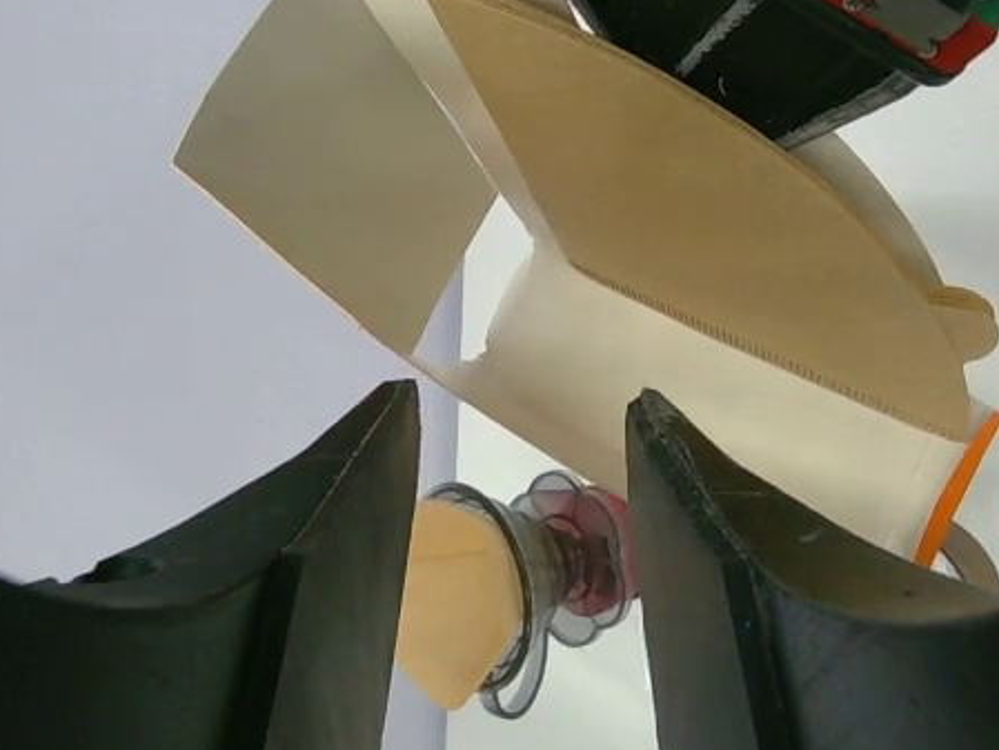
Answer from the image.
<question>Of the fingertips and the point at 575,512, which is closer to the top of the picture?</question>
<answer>the fingertips</answer>
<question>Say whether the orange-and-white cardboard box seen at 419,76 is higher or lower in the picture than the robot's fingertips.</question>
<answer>higher</answer>
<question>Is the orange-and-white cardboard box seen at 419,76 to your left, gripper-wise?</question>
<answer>yes</answer>
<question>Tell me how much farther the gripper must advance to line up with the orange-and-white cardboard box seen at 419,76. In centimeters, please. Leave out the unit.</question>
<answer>8.0</answer>
